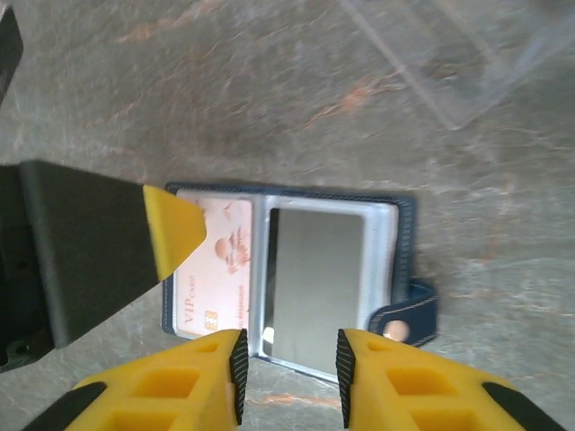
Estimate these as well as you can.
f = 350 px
The card holder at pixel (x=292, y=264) — how far ahead of the fingertips along the approach axis? 3.6 inches
Is the gripper pointing at the card holder tightly enough, meaning within 0.8 inches? No
